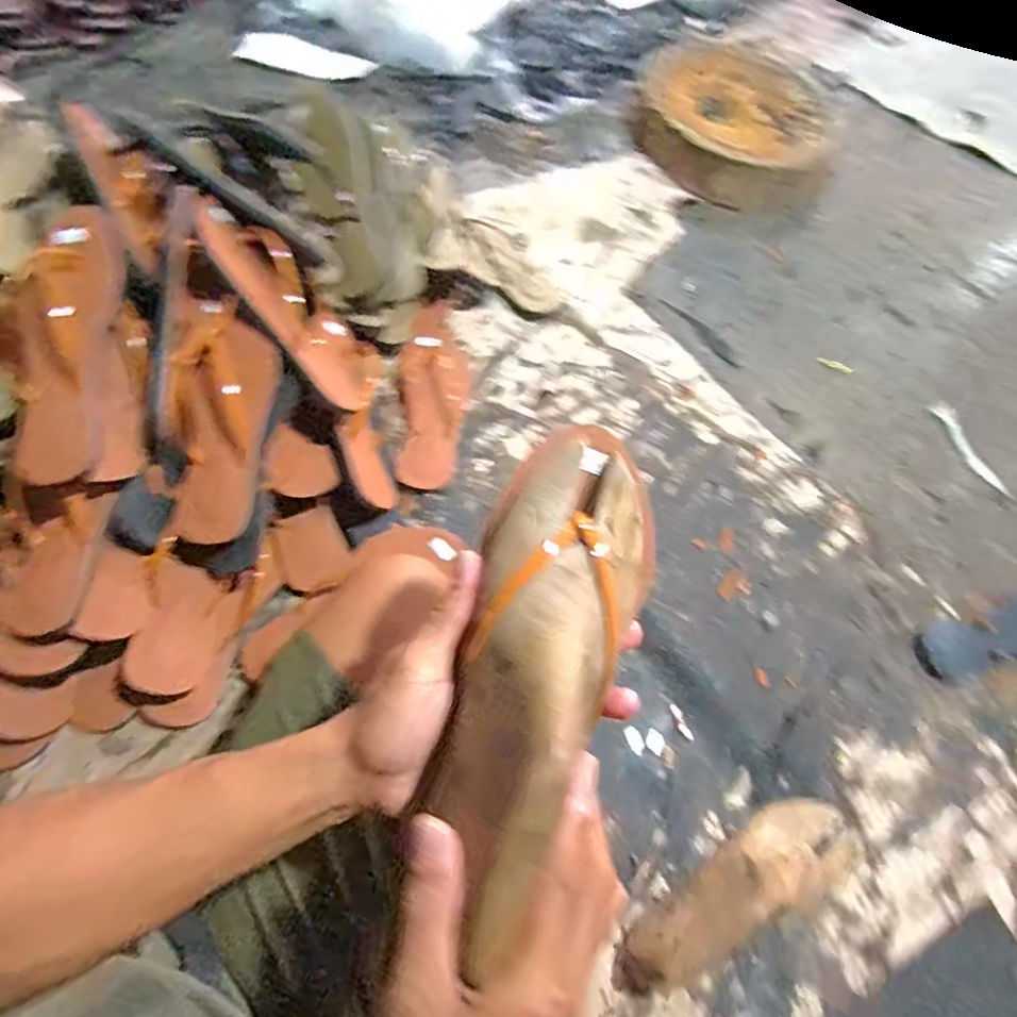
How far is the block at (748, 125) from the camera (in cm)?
111.7
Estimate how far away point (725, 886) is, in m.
0.533
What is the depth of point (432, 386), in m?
0.773
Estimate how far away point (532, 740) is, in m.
0.272
